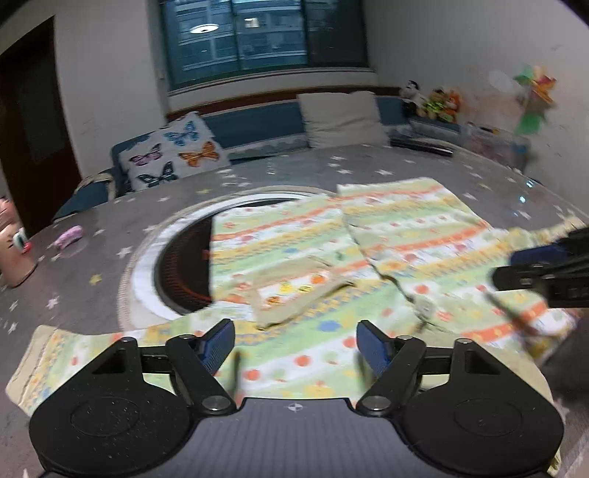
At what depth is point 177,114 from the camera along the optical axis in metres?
1.871

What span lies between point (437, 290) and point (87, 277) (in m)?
0.395

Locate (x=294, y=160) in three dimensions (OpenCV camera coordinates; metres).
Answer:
(-0.006, -0.208, 0.555)

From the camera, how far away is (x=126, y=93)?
4.606ft

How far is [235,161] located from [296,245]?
1.622 metres

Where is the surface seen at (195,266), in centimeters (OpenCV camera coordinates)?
(-11.1, 0.9, 28.4)

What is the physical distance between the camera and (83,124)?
4.547 feet

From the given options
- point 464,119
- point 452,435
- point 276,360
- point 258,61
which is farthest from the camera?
point 258,61

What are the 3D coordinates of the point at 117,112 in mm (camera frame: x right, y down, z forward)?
(-1315, -1067, 1459)

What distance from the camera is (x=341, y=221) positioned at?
32.0 centimetres

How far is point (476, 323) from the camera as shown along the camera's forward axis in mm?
168

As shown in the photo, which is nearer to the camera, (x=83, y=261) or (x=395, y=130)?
(x=83, y=261)

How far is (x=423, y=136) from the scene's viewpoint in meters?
1.804

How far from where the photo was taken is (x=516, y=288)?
15.6 centimetres

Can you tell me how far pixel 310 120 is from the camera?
5.657 feet

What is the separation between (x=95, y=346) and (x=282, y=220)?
0.256 meters

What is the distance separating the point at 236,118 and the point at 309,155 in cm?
136.9

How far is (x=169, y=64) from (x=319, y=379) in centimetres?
288.3

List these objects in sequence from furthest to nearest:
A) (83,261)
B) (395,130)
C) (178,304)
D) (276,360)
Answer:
(395,130) > (83,261) > (178,304) > (276,360)

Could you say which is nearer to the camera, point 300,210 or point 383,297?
point 383,297

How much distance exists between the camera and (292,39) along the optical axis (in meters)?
2.083

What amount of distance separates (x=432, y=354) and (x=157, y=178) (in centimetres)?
160.3

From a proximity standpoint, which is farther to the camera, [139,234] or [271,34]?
[271,34]
